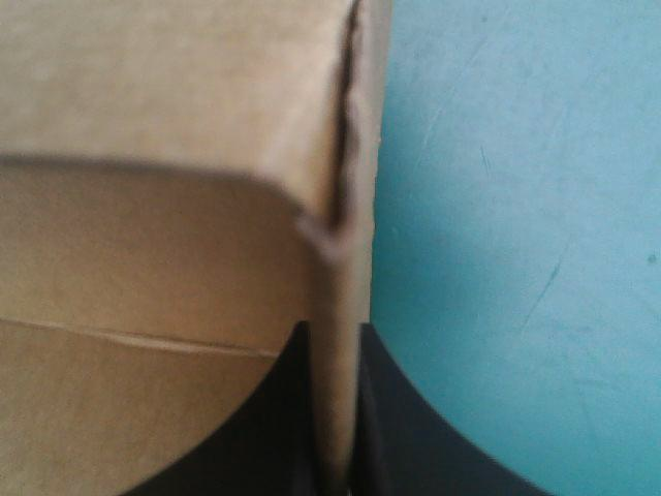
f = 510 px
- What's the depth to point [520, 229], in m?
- 0.213 m
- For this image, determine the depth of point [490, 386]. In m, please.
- 0.218 m
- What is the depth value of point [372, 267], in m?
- 0.224 m
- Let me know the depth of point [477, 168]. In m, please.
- 0.214 m
